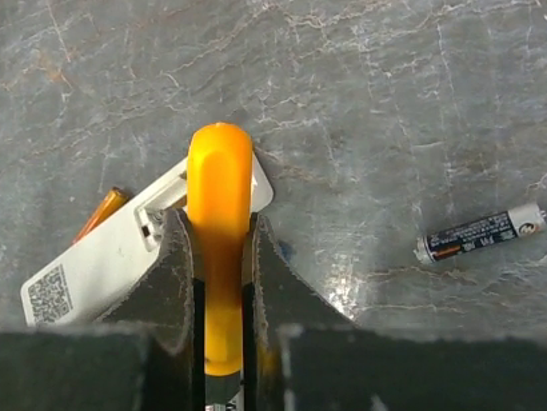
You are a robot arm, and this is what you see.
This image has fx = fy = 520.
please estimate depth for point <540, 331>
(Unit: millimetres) Maybe 181 mm.
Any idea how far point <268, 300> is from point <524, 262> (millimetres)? approx 126 mm
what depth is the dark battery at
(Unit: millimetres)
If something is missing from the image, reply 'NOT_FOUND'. Around 185 mm.
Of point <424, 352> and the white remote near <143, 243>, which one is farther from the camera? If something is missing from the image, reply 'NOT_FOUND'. the white remote near <143, 243>
